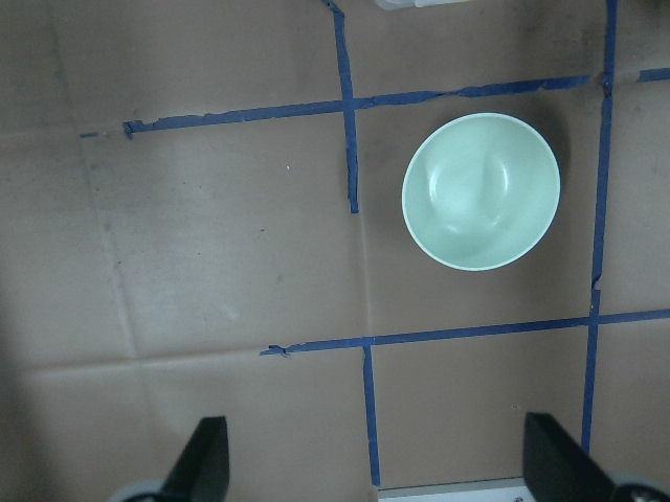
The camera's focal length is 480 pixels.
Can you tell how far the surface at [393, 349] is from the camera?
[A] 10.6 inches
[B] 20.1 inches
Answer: B
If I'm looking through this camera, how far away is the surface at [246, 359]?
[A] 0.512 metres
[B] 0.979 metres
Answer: A
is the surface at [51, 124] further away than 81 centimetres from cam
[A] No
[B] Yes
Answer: A
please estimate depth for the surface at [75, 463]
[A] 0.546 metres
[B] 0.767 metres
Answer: A
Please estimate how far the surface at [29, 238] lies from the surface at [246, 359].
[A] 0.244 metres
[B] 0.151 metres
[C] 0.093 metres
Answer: A
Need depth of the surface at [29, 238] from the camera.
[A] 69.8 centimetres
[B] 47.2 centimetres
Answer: B
